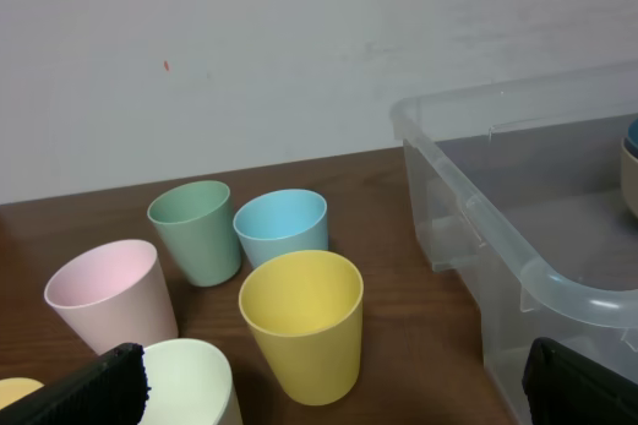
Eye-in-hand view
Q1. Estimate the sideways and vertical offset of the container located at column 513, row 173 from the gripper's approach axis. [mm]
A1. 186 mm to the right and 59 mm down

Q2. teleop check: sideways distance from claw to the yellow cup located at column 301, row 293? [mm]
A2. 18 mm to the left

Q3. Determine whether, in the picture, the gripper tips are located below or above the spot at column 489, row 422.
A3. above

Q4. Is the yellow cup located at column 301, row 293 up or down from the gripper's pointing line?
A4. down

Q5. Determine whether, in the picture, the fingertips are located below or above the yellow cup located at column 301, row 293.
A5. below

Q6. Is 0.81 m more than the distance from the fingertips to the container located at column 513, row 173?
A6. yes

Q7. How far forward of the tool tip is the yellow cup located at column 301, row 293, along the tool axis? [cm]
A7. 16.3 cm

